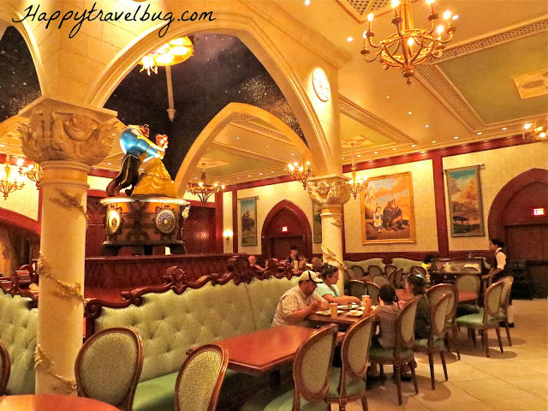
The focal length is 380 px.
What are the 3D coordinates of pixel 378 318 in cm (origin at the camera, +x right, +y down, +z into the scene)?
(109, 117, 398)

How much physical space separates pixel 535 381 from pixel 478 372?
594mm

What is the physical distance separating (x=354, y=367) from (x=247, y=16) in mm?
4118

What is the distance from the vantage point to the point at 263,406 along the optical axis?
2.58m

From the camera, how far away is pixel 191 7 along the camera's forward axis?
3945mm

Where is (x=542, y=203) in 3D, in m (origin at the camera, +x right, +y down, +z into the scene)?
(7.50, -0.06, 10.68)

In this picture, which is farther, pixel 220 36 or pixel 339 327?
pixel 220 36

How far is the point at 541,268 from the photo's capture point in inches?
426

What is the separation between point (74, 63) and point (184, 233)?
13208 millimetres

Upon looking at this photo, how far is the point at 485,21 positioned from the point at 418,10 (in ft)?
3.60

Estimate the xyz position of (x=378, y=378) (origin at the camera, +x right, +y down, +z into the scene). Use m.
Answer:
(1.21, 2.01, 4.43)

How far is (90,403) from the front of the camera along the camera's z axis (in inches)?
74.8

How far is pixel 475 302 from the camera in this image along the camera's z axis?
6496 millimetres

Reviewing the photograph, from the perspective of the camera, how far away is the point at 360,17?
17.6 feet

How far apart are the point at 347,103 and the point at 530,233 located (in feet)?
23.3

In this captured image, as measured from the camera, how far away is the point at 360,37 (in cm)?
589

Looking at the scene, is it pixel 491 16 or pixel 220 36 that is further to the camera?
pixel 220 36

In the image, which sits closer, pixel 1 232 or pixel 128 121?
pixel 128 121

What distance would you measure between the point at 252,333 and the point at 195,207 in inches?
538

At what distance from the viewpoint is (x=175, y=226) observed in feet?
17.3

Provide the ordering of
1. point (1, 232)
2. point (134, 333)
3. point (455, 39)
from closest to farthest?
1. point (134, 333)
2. point (455, 39)
3. point (1, 232)

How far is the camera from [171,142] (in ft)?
28.8

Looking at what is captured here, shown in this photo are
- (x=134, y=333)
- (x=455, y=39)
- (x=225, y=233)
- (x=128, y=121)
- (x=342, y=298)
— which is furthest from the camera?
(x=225, y=233)
